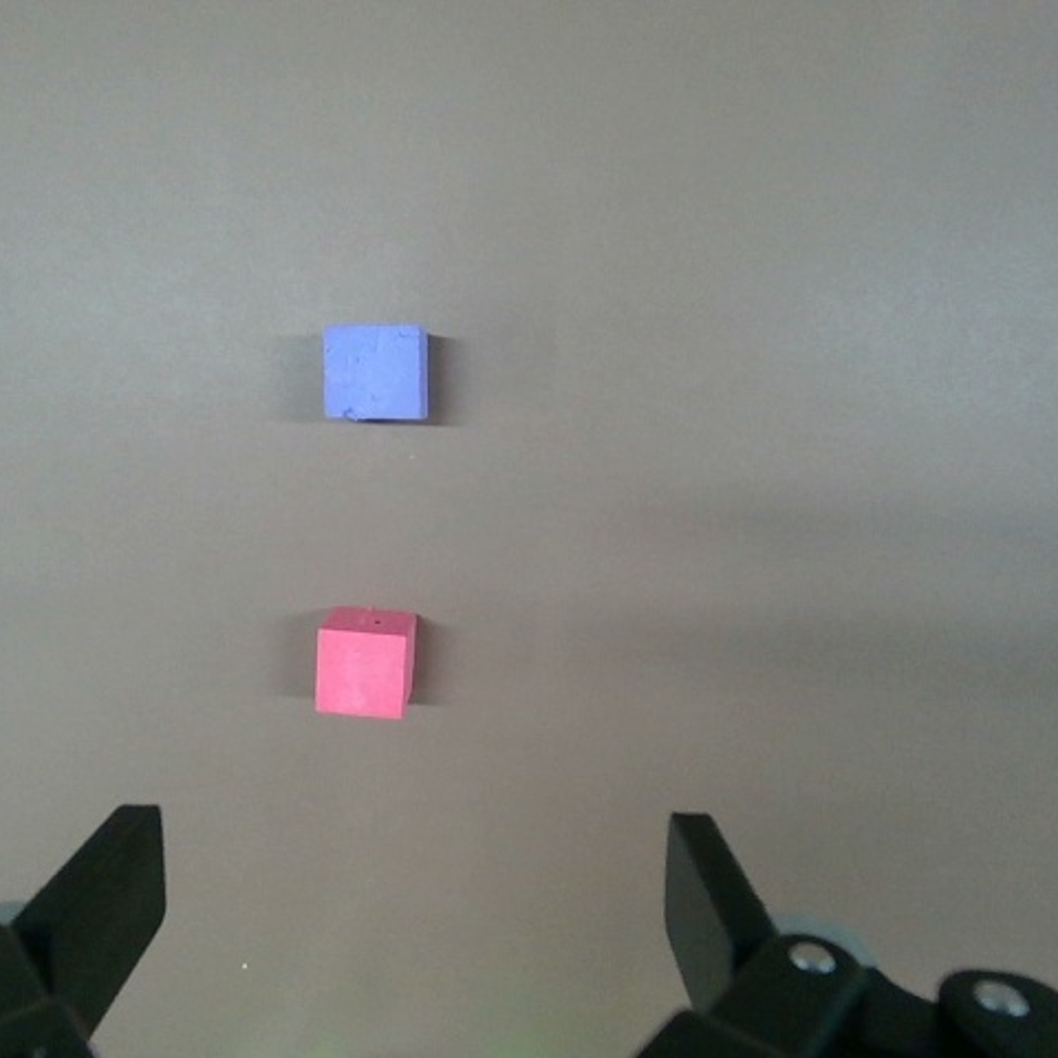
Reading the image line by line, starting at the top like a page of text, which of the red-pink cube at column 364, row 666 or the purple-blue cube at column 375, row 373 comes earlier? The purple-blue cube.
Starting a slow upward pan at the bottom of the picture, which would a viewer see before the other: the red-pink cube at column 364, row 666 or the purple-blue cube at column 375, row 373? The red-pink cube.
